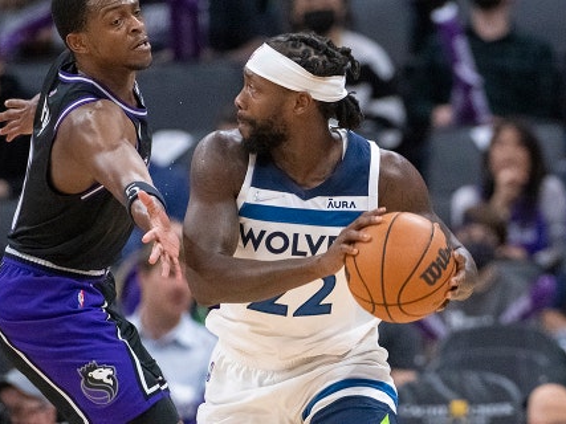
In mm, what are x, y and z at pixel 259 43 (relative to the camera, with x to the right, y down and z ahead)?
(-198, -1402, 24458)

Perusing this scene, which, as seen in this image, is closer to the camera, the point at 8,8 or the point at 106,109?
the point at 106,109

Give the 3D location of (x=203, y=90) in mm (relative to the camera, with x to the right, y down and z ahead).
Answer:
(-650, -992, 24105)

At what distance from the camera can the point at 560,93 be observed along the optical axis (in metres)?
24.3

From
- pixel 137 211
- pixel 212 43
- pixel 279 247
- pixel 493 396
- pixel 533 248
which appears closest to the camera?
pixel 137 211

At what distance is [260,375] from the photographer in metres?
11.7

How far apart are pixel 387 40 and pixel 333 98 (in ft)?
43.2

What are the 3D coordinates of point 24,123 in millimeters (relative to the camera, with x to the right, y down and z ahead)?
(-1093, -373, 12478)

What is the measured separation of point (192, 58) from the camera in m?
25.0

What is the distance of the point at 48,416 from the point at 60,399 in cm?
561

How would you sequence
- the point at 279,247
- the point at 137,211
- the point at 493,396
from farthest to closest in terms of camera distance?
the point at 493,396 > the point at 279,247 > the point at 137,211

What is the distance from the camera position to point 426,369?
18.5 meters

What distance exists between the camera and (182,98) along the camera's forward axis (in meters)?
24.3

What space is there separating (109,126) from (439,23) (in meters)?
13.4

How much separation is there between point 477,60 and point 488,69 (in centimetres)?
12

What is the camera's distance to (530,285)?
65.7ft

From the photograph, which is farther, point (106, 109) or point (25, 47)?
point (25, 47)

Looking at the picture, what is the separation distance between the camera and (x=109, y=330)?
11182mm

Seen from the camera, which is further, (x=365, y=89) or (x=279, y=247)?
(x=365, y=89)

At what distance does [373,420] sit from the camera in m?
11.2

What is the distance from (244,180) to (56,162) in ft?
3.20

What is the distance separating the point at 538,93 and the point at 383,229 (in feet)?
44.2

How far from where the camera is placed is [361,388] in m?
11.5
